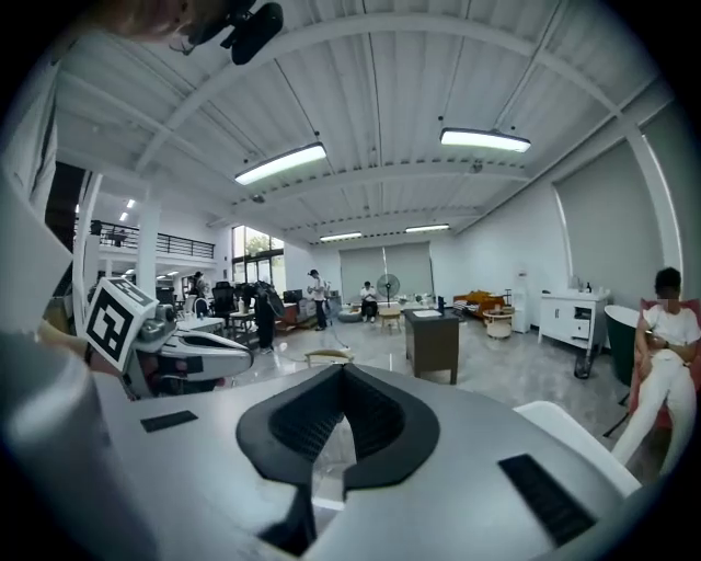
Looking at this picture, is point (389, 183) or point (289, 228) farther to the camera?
point (289, 228)

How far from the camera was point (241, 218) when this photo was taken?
3.083 metres

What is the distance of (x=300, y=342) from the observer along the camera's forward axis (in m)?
3.358

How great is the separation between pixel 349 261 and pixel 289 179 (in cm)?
347.5

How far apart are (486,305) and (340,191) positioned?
393.9 cm

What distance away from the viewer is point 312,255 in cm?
567.3

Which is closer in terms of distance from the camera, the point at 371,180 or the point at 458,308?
the point at 371,180

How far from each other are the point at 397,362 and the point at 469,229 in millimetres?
4498

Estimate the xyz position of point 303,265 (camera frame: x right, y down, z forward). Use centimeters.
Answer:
(-163.1, -49.6, 577.6)

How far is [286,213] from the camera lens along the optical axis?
3596 millimetres

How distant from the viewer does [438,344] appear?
1495 millimetres

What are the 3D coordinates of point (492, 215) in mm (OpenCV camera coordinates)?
(3518, -1587, 3186)

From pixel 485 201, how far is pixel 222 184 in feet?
17.914

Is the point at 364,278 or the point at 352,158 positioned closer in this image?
the point at 352,158

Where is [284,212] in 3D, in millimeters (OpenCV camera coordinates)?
(-1497, -1549, 3495)

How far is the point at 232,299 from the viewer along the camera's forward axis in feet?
11.006

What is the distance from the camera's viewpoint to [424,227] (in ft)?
13.563

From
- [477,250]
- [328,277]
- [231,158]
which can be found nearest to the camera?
[231,158]

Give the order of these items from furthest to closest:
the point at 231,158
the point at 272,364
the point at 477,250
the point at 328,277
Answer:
the point at 328,277, the point at 477,250, the point at 272,364, the point at 231,158

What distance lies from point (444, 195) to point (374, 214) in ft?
5.684

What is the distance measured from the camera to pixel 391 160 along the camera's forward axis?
2065 mm

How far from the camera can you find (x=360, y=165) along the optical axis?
85.67 inches

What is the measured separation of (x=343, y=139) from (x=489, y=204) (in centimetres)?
368.5
